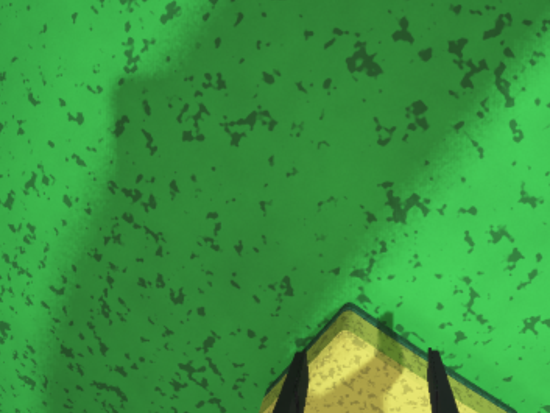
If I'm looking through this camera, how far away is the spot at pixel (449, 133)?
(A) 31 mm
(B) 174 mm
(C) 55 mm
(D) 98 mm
(B)
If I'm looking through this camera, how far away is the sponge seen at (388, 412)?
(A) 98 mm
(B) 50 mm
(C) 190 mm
(C)
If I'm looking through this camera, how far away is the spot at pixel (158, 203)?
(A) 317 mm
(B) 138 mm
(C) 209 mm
(C)
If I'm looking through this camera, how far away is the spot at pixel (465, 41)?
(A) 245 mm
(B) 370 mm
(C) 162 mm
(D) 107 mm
(C)
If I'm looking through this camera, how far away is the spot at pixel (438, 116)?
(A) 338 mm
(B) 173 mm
(B)
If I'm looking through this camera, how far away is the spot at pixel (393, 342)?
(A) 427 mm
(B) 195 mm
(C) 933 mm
(B)
